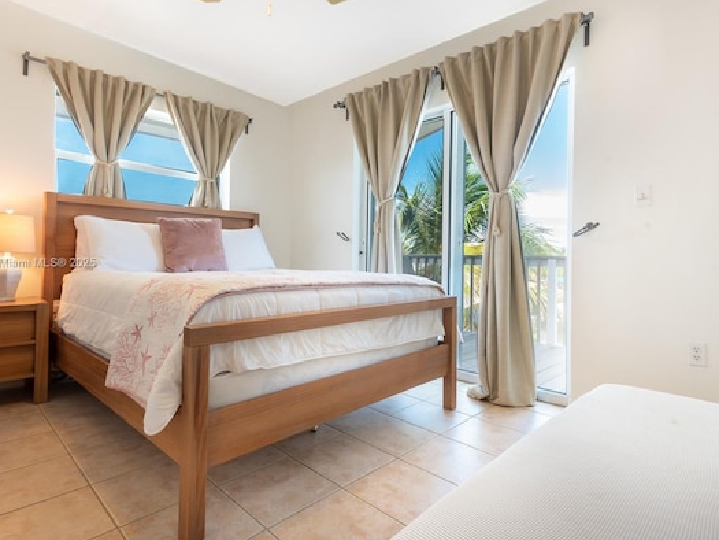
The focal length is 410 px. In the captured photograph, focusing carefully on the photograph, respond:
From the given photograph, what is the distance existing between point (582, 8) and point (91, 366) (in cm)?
327

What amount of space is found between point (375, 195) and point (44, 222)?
2282 mm

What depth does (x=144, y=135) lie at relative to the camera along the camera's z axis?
330cm

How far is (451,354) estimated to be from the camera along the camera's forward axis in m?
2.34

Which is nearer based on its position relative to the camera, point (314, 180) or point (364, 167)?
point (364, 167)

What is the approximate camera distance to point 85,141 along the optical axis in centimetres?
279

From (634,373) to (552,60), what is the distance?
181cm

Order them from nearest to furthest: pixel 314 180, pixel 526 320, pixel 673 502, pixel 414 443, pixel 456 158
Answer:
1. pixel 673 502
2. pixel 414 443
3. pixel 526 320
4. pixel 456 158
5. pixel 314 180

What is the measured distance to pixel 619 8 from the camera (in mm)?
2211

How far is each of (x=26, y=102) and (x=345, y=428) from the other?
2889mm

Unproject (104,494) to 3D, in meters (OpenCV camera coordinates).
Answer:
(-0.93, 0.81, 1.49)

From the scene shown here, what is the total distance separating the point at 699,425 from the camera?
1.09m

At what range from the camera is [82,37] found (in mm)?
2843

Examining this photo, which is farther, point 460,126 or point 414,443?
point 460,126

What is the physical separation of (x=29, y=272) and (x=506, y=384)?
3105 mm

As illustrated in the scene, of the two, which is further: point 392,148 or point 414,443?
point 392,148

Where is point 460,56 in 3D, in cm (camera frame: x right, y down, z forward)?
(68, -144, 273)

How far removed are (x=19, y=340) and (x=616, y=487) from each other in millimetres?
2861

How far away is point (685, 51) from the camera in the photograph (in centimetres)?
203

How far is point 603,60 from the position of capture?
89.7 inches

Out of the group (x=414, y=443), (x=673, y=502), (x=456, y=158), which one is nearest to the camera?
(x=673, y=502)

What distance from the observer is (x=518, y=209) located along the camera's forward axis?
2.69 metres

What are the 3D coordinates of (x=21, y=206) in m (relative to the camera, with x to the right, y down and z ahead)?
(-2.19, -0.41, 2.62)
